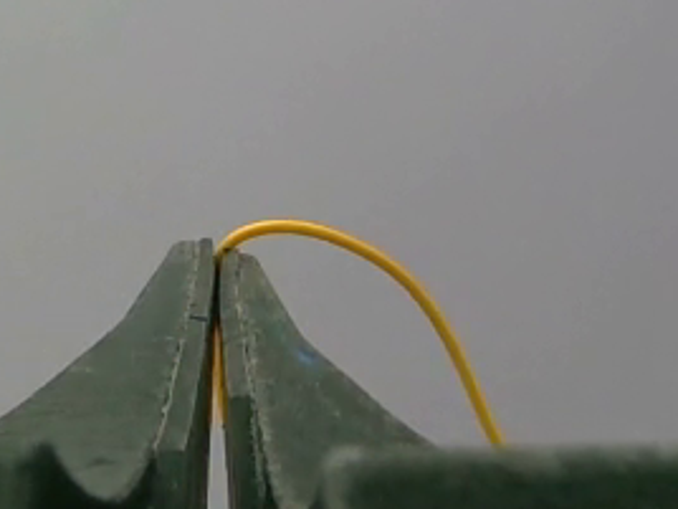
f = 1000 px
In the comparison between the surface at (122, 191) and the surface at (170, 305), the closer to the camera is the surface at (170, 305).
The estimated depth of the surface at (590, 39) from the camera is 50.7 cm.
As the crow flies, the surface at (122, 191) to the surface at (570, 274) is 22.4 cm.
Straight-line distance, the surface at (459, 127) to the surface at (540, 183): 4.9 cm.
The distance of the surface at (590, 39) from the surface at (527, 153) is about 6.7 cm.
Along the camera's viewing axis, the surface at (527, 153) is 50.3 cm out.
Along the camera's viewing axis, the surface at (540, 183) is 50.4 cm out.
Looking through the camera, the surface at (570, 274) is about 50.8 cm away.
